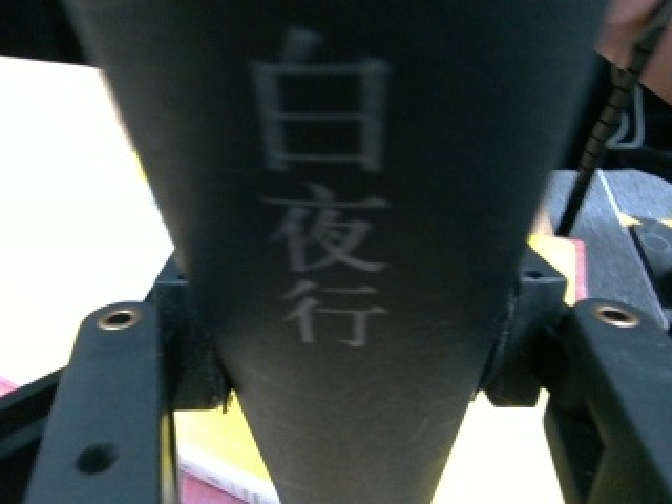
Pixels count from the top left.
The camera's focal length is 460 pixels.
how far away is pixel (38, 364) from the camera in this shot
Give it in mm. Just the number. 223
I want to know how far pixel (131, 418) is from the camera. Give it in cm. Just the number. 5.4
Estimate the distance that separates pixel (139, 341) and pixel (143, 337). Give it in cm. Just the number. 0.1
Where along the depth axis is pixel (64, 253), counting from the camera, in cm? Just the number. 27.7
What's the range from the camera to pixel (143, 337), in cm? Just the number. 7.0
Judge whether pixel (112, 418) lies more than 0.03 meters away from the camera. yes
